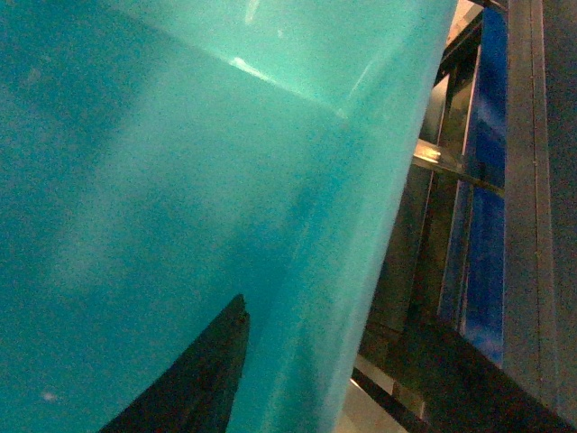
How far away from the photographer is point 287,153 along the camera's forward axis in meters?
0.18

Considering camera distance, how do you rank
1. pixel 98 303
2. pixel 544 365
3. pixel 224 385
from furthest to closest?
pixel 544 365
pixel 98 303
pixel 224 385

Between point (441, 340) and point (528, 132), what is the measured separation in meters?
0.28

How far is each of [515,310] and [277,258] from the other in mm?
171

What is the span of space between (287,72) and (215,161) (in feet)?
0.19

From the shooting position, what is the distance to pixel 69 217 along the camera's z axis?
0.513 ft

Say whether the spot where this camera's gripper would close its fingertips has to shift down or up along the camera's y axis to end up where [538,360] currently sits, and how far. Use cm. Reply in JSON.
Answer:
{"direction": "down", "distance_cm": 5.9}

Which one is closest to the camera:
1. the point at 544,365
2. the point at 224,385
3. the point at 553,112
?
the point at 224,385

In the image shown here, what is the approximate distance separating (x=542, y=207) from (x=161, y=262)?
257 millimetres

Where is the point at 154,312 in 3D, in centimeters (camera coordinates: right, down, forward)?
(-5.9, 3.7, 15.3)

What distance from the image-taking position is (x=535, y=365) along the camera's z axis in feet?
0.71

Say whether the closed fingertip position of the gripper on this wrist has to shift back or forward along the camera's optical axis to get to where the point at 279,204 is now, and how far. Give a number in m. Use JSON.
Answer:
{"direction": "forward", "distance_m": 0.072}

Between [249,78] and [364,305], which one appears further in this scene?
[249,78]

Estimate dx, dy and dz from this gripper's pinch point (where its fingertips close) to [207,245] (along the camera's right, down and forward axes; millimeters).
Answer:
(-48, -13, 62)

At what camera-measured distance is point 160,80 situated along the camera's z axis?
7.02 inches

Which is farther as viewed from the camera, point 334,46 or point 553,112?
point 553,112

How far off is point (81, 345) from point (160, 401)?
102 mm

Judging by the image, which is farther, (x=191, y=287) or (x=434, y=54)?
(x=191, y=287)

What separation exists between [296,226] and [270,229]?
0.041 feet

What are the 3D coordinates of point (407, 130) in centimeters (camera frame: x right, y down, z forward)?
(2.8, -2.3, 8.9)

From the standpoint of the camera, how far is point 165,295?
0.15 meters

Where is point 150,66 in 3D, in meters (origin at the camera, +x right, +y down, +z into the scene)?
(-0.072, -0.079, 0.179)

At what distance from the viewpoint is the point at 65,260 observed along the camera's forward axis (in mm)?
153

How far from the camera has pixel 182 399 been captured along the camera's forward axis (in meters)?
0.07

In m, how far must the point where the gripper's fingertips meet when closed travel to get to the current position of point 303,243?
0.07

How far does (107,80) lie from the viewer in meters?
0.17

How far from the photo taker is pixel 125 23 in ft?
0.60
